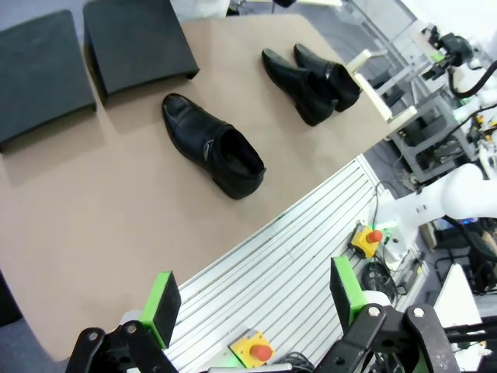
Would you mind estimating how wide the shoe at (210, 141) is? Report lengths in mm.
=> 102 millimeters.
